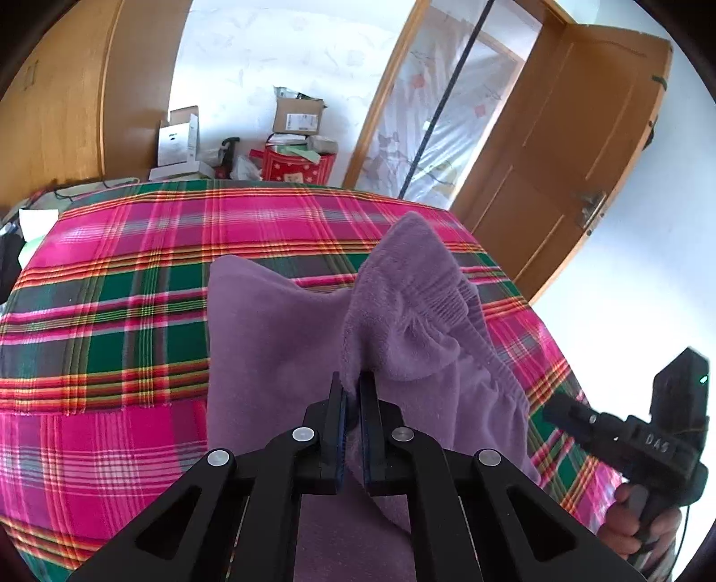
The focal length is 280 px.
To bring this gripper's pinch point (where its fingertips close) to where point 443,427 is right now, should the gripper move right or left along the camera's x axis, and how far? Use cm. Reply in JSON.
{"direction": "right", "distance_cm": 5.0}

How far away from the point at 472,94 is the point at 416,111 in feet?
1.286

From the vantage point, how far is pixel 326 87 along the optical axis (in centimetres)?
90.8

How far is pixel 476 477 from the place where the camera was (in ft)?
0.204

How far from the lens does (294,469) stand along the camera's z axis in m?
0.065

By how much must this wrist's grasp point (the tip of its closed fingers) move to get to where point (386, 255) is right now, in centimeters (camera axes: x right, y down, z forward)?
(1.6, -6.2, 1.3)

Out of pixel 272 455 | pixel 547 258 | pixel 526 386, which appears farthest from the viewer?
pixel 547 258

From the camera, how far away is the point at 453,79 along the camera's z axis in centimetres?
110.0

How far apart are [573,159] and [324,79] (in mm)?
1113

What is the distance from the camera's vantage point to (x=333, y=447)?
0.076 m

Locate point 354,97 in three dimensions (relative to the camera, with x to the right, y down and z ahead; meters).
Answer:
(-0.012, -0.933, 0.963)

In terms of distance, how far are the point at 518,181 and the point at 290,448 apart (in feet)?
4.954

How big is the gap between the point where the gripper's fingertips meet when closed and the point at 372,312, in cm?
3.4

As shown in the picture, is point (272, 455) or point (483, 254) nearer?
point (272, 455)

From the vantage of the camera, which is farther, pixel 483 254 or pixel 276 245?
pixel 483 254

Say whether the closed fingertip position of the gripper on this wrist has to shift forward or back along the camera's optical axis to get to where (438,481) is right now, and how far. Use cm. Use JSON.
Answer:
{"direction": "back", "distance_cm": 7.2}

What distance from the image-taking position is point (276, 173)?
3.125ft

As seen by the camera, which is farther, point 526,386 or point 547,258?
point 547,258

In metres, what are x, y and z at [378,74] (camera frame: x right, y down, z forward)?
(0.094, -1.020, 0.887)

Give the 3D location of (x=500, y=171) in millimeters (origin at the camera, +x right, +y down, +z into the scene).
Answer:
(811, -772, 1268)

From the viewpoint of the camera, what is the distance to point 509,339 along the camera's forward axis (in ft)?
1.092

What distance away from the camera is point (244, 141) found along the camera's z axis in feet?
3.345

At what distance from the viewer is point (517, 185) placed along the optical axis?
3.718ft

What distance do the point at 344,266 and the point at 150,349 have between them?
224 mm

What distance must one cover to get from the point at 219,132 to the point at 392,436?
136.9cm

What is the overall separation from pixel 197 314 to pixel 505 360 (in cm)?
33.9

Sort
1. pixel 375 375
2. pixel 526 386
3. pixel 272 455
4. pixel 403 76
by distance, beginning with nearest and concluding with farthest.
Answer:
pixel 272 455, pixel 375 375, pixel 526 386, pixel 403 76
